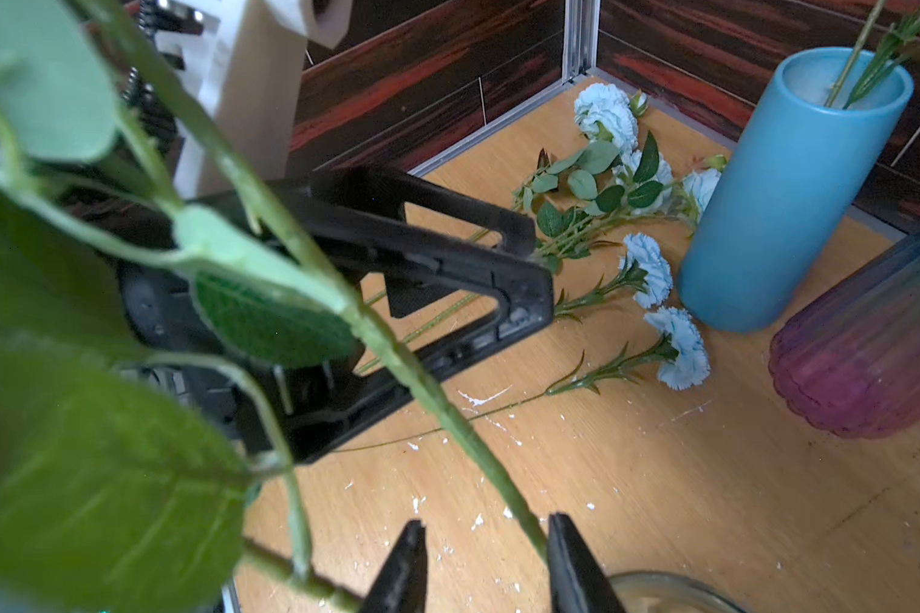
To line the blue vase at pixel (807, 148) up with the gripper, the robot's other arm would have to move it in this image to the left.
Gripper direction (vertical, image) to get away from the blue vase at pixel (807, 148): down.
Considering only the image's vertical axis, the way the blue flower at pixel (682, 373) lies from the blue vase at pixel (807, 148) is down.
The correct sideways move for the gripper to avoid the blue flower at pixel (682, 373) is to the left.
